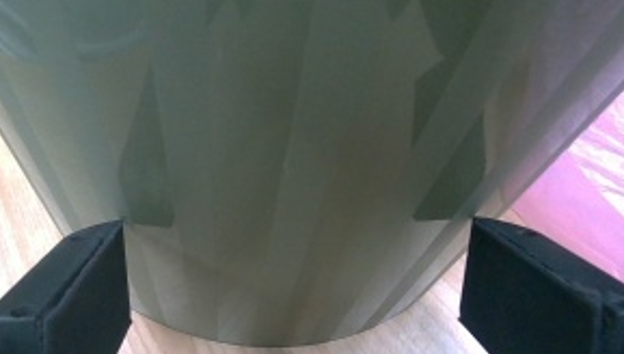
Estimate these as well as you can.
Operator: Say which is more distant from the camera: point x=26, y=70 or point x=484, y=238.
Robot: Point x=484, y=238.
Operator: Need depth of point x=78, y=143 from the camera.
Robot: Approx. 7.3 cm.
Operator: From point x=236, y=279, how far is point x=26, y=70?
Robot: Approx. 6.5 cm.
